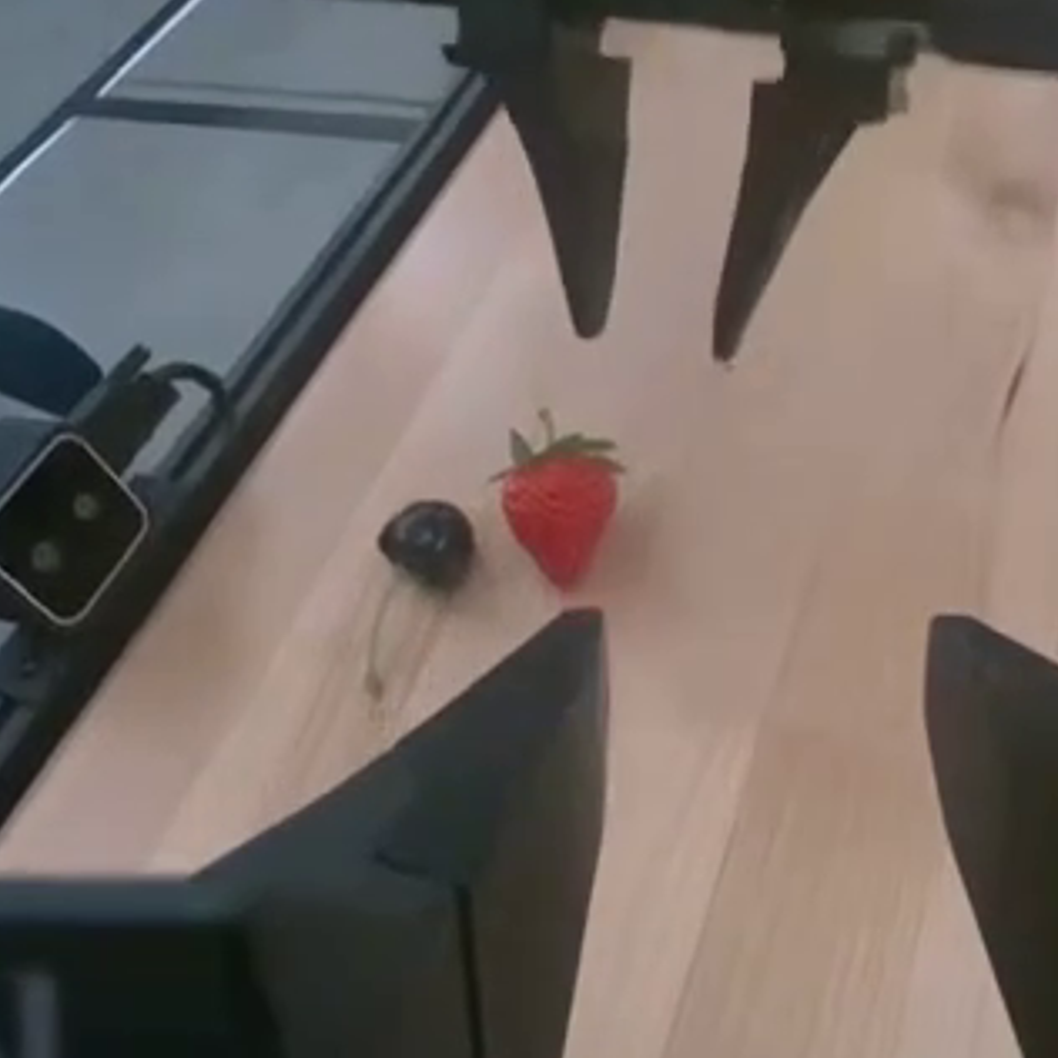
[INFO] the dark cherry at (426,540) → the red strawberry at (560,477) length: 1.7 in
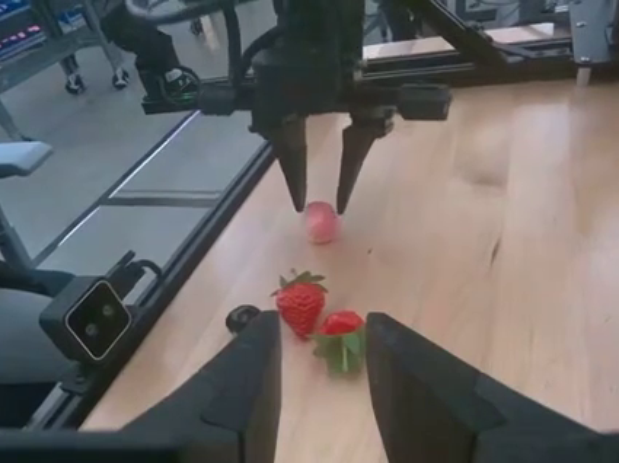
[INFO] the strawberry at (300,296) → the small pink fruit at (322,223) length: 3.7 in
